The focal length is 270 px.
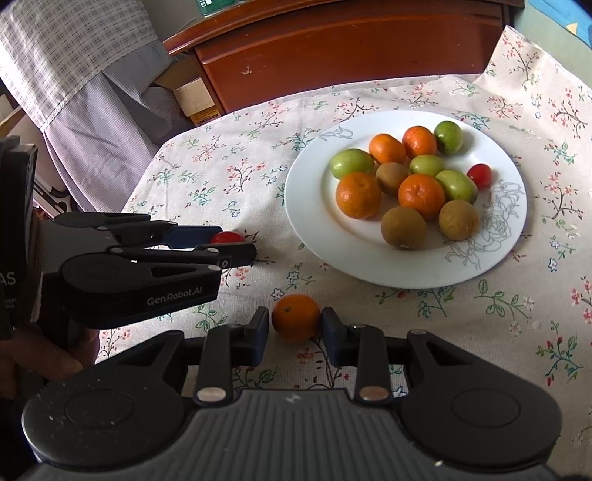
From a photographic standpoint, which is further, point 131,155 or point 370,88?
point 131,155

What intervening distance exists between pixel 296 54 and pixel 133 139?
0.384 metres

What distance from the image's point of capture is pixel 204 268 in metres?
0.145

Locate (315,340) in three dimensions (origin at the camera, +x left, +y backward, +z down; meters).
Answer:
(-0.014, -0.164, 0.057)

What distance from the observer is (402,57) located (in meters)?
0.277

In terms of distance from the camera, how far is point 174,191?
325 mm

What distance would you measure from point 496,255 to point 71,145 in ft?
2.411

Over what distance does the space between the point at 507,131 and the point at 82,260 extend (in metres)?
0.372

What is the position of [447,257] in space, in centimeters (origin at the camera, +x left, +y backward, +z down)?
(-9.9, -15.6, 0.6)

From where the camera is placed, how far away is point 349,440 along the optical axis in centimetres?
4.3

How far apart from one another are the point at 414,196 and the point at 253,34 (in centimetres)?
29.6

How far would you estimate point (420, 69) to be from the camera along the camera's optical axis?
284 mm

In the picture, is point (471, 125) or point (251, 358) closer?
point (251, 358)

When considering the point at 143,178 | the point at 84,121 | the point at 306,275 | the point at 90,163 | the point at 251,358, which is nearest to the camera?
the point at 251,358

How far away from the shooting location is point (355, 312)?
16.7 cm

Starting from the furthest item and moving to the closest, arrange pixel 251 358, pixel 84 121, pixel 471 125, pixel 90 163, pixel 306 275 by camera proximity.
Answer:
pixel 90 163, pixel 84 121, pixel 471 125, pixel 306 275, pixel 251 358

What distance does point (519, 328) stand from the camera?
12.1cm

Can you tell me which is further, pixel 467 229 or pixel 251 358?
pixel 467 229

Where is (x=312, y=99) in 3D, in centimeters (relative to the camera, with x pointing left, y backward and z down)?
(-2.8, -33.5, -20.3)

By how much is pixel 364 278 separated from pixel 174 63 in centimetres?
70.9

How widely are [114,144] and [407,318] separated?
625 millimetres

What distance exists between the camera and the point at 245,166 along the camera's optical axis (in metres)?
0.301

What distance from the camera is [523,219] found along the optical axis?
14.4 centimetres
